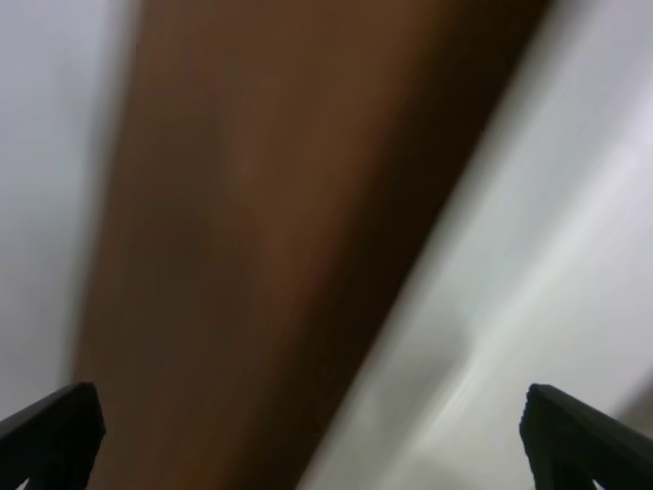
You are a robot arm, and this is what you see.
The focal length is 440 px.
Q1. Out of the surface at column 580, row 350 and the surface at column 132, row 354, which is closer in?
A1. surface at column 580, row 350

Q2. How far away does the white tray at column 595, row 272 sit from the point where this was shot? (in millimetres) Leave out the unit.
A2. 145

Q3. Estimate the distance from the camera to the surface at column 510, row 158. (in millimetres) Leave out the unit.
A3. 146

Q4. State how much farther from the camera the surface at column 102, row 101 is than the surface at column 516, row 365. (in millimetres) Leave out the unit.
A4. 66

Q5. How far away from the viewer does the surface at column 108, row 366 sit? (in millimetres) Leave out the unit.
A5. 293

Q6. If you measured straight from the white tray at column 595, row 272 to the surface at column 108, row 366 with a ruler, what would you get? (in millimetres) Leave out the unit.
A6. 287

